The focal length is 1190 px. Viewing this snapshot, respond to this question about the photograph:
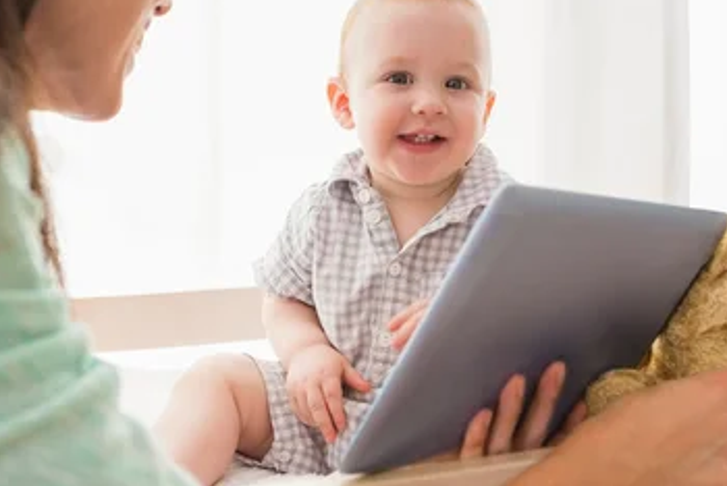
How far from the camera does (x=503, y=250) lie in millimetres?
734

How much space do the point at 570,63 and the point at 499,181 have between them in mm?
702

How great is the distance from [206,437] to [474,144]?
0.43 m

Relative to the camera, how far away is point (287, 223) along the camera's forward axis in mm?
1316

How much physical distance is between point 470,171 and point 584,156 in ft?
2.34

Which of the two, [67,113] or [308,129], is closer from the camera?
[67,113]

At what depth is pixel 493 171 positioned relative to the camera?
1.29 meters

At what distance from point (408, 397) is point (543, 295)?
0.12m

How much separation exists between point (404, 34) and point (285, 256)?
273 mm

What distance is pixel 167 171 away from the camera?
1.69 metres

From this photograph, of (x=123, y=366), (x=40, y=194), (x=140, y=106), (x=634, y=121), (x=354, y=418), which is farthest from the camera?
(x=634, y=121)

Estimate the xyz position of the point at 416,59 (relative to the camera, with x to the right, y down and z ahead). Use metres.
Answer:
(0.06, -0.19, 1.24)

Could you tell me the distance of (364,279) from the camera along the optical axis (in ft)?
4.02

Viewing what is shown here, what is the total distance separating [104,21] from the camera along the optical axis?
2.38ft

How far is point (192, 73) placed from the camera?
168 cm

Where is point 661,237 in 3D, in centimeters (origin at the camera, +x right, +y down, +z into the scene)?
(21, 0, 83)

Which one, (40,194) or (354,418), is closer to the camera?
(40,194)

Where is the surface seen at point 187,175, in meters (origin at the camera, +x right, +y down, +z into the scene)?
(-0.25, -0.10, 1.70)

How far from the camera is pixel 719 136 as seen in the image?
2.17 meters

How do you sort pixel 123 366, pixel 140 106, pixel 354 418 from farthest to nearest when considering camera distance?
pixel 140 106 → pixel 123 366 → pixel 354 418

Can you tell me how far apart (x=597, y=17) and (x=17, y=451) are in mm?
1571

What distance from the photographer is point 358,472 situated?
2.63 ft

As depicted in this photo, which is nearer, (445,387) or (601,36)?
(445,387)
